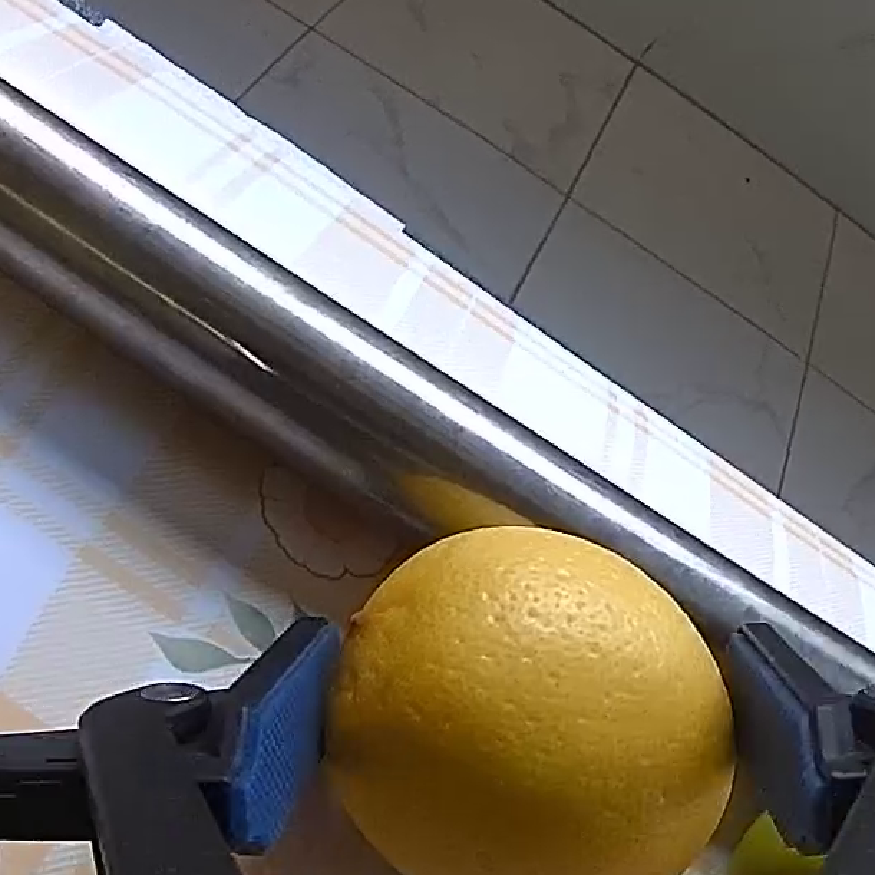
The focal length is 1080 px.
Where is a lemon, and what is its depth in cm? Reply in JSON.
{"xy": [528, 725], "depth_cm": 12.2}
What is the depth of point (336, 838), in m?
0.156
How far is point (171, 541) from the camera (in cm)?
16.8
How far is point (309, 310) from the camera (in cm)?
17.4
